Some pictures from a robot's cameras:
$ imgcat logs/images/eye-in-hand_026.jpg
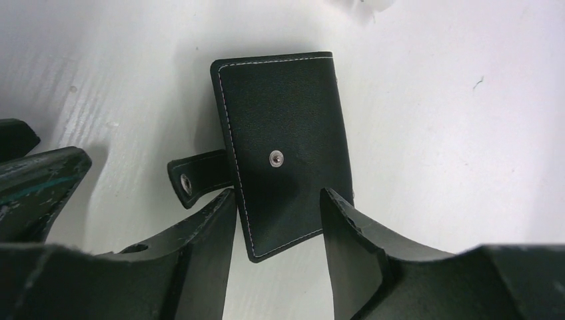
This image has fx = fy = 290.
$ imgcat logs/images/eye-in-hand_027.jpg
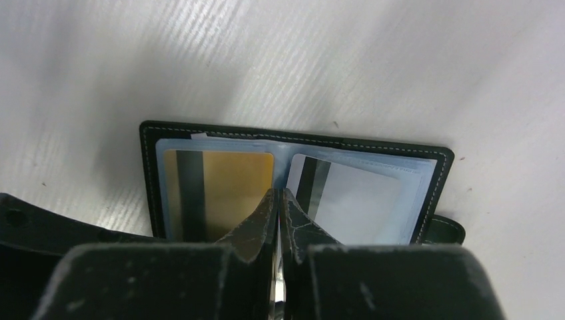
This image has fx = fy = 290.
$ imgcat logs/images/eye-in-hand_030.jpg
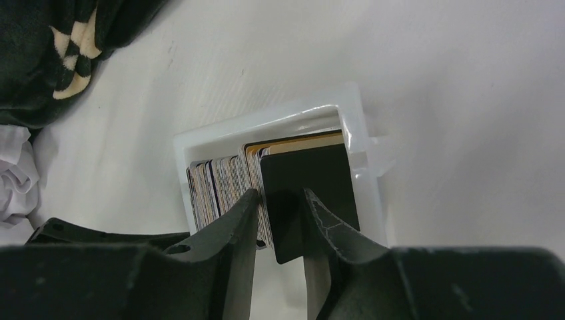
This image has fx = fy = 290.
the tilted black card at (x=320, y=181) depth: 15.4 cm
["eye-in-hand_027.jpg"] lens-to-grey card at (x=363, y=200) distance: 15.4 cm
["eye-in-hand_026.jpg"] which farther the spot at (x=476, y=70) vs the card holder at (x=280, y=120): the spot at (x=476, y=70)
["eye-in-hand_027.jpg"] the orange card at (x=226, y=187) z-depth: 14.9 cm
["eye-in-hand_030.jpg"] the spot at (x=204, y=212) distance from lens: 17.6 cm
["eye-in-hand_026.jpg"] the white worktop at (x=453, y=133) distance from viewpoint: 24.1 cm
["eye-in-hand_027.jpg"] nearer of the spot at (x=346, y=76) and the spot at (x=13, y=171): the spot at (x=346, y=76)
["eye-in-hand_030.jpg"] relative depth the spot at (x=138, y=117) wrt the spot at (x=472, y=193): 14.4 cm
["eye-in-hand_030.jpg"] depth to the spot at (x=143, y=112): 31.3 cm
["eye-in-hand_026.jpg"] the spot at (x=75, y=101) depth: 13.0 cm
